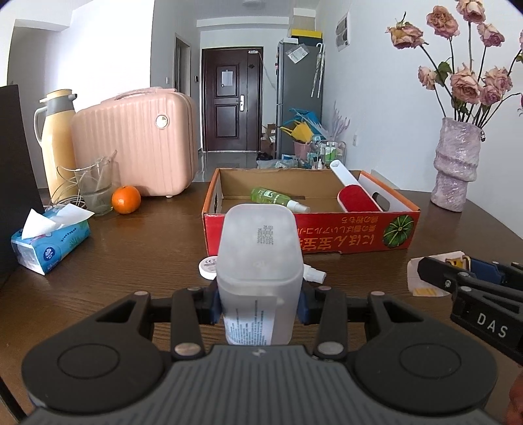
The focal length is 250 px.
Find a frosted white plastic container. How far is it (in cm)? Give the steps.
Pixel: (257, 262)
Edges: (216, 274), (303, 274)
Apparent size = 303 - 216 = 87 px
Real size ≈ 3.8 cm
Depth = focal length × real size / apparent size = 250 × 3.8 / 87 = 10.9 cm
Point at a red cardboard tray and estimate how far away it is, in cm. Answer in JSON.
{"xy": [327, 234], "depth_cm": 32.7}
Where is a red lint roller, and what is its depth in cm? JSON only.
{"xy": [355, 195], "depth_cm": 41.2}
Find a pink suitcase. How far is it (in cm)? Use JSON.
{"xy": [137, 144], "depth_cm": 46.4}
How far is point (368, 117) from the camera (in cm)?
151.6
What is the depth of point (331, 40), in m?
2.107
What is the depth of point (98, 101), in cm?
225.6
